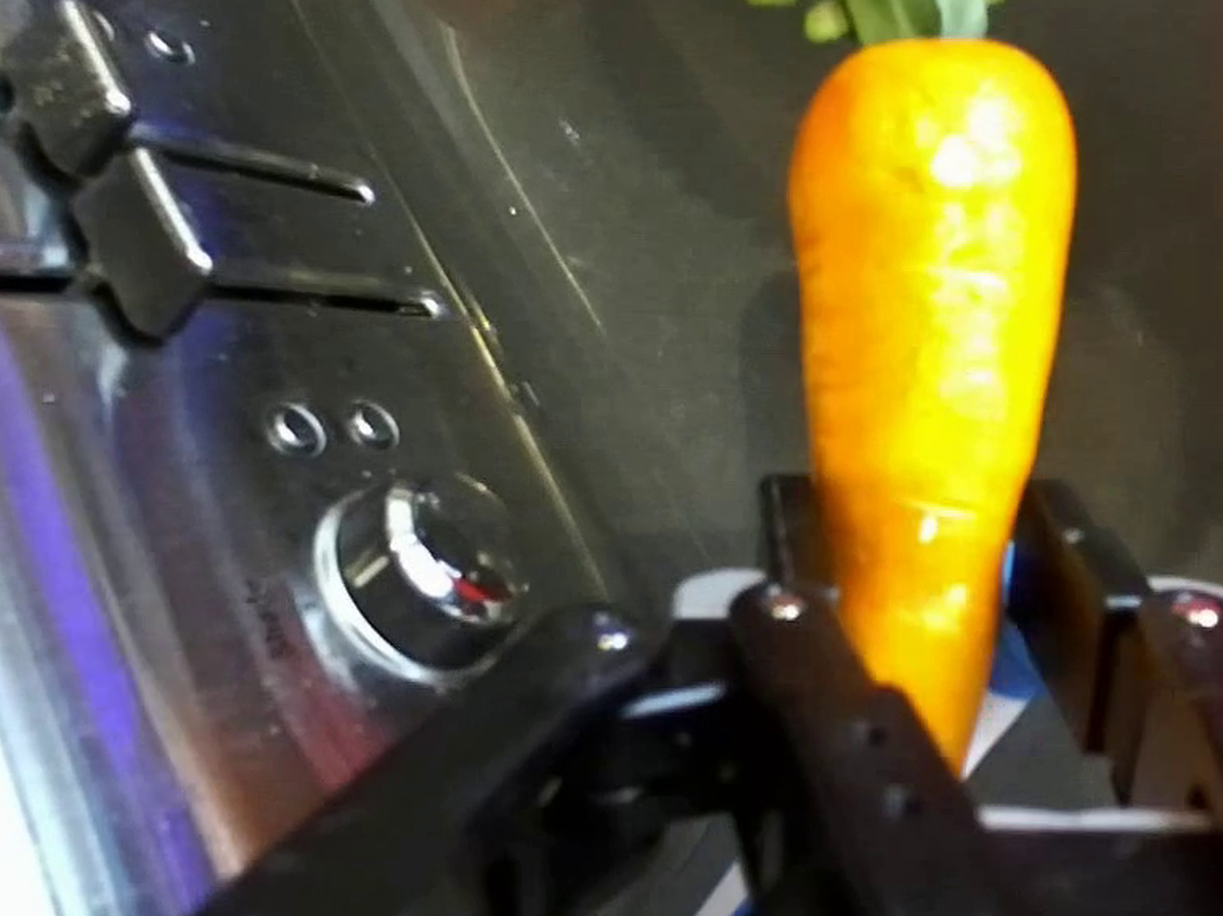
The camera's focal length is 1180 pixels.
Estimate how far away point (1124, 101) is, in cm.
26.2
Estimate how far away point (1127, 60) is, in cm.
26.2
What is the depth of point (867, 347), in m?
0.16
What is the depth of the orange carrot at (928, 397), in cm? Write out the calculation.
Actual size ≈ 3.3 cm
Edges: (806, 382), (1040, 412)
Apparent size = sqrt((1040 - 806)^2 + (412 - 382)^2) = 236 px
Distance = focal length * actual size / apparent size = 1180 * 3.3 / 236 = 16.5 cm
